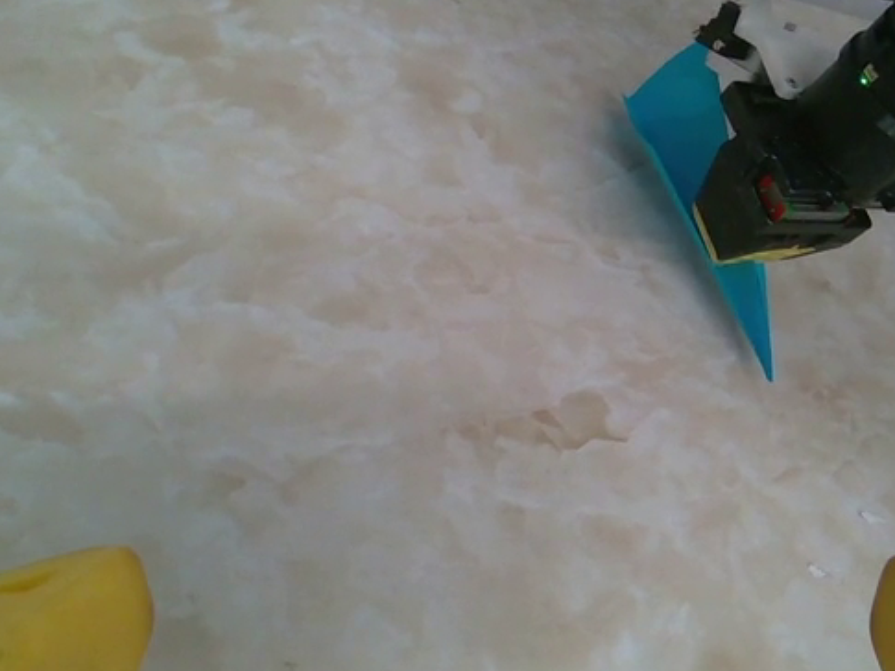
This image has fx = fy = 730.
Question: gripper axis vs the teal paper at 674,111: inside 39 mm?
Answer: no

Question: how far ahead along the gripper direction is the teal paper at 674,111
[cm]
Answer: about 34.8 cm

